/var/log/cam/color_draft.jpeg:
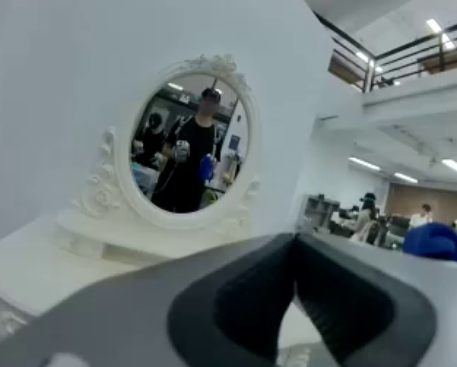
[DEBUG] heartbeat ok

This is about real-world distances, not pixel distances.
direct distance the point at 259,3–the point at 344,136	377 cm
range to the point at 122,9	71 cm
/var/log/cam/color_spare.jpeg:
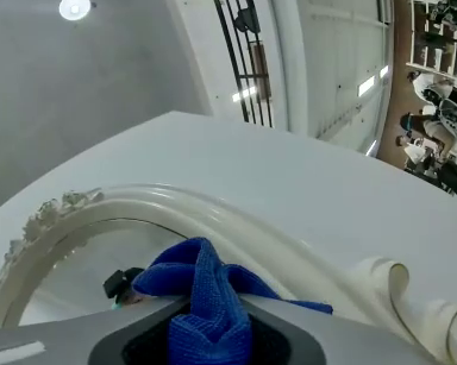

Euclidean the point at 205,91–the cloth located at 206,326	438 cm
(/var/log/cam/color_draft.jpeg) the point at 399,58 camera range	230 cm
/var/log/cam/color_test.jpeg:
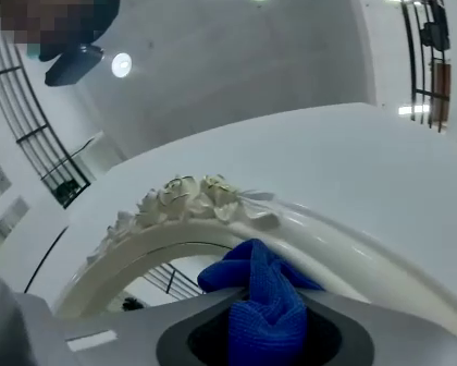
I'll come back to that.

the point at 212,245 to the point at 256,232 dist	7 cm
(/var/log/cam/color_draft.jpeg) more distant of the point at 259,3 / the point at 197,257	the point at 259,3
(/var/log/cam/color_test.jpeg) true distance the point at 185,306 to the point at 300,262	7 cm
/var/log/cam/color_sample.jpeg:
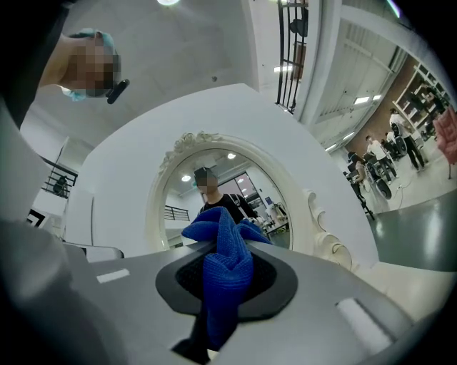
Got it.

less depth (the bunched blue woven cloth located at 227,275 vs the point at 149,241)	the bunched blue woven cloth located at 227,275
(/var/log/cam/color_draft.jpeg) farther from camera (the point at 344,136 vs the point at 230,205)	the point at 344,136
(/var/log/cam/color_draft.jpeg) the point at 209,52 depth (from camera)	82 cm
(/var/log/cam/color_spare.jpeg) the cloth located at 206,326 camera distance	6 cm
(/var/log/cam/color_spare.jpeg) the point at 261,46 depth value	232 cm
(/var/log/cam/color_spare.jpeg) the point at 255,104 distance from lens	308 cm
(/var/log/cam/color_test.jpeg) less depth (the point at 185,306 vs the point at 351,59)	the point at 185,306
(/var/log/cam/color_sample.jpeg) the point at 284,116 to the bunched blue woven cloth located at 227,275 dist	61 cm
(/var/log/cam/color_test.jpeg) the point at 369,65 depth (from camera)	222 cm
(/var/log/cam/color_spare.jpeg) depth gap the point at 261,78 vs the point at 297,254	247 cm
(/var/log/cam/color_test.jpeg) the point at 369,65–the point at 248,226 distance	421 cm
